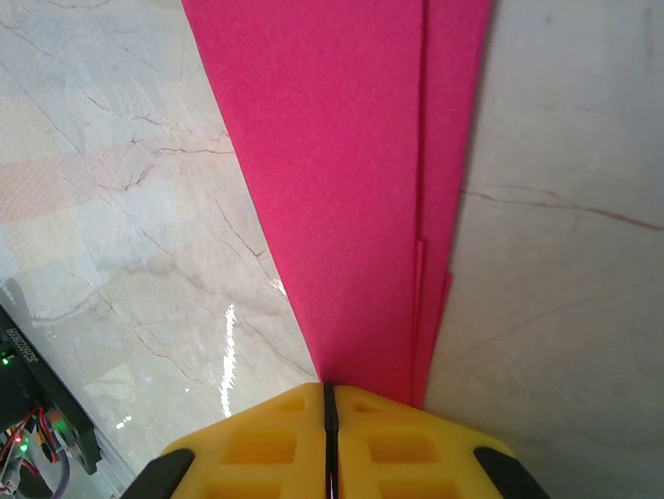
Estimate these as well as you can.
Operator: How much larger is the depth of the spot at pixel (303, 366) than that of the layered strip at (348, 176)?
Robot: The spot at pixel (303, 366) is farther by 3.0 cm.
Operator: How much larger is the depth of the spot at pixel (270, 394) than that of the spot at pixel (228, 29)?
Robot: The spot at pixel (270, 394) is farther by 4.0 cm.
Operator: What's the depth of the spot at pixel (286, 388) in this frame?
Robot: That's 10.6 cm.
